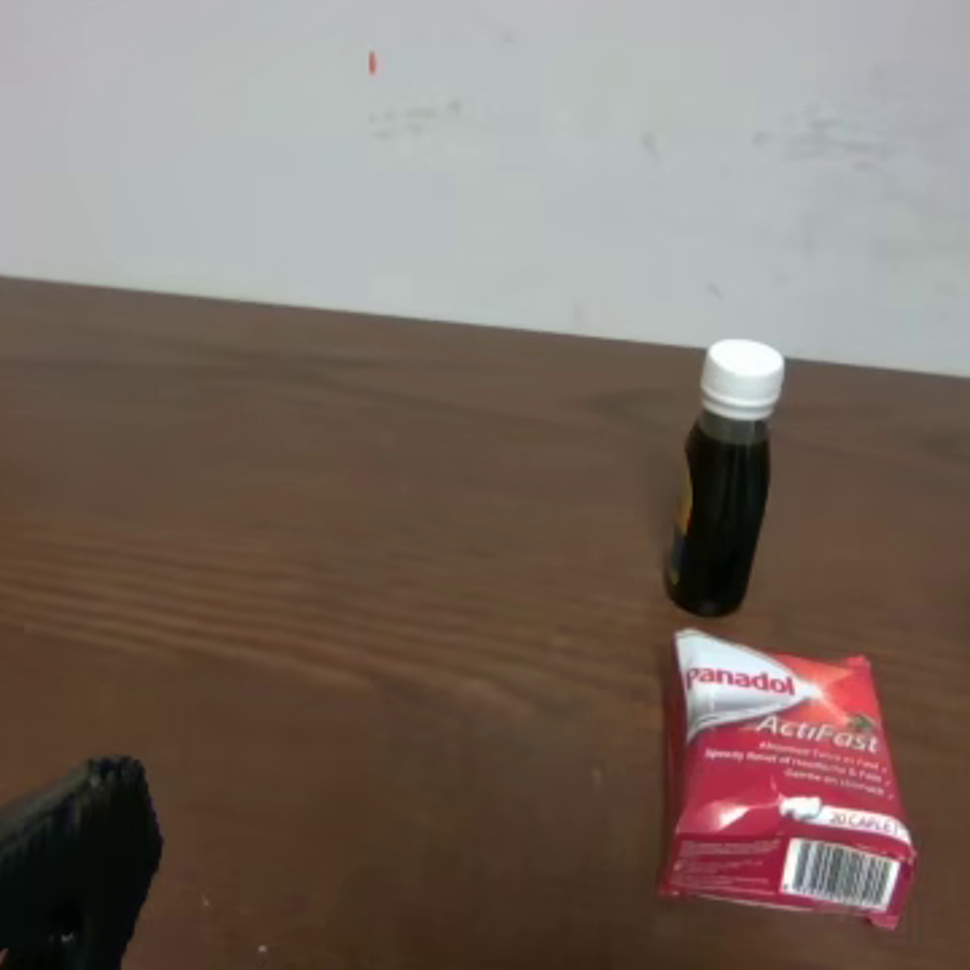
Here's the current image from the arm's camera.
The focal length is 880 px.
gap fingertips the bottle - 25cm.
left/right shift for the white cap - 7cm right.
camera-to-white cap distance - 32cm.
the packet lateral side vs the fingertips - Right.
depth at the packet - 25cm.
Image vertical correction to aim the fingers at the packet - Down.
